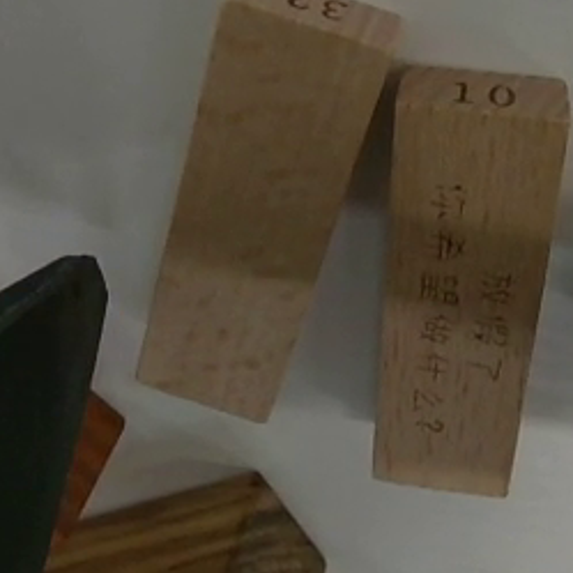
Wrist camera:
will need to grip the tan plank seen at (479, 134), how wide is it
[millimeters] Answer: The tan plank seen at (479, 134): about 23 mm.
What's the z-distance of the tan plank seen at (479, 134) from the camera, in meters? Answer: About 0.126 m.
